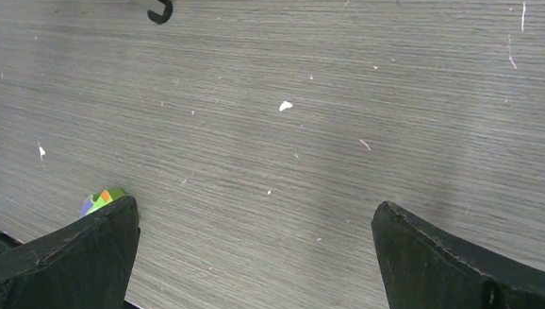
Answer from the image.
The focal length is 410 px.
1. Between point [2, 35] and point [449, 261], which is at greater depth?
point [2, 35]
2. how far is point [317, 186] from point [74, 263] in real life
around 0.200m
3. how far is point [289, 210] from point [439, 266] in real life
around 0.196m
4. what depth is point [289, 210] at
around 0.288m
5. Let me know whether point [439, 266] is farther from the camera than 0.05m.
yes
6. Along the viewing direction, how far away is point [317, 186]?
around 0.280m
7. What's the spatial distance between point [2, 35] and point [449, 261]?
around 0.543m
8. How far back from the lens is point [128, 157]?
around 0.362m
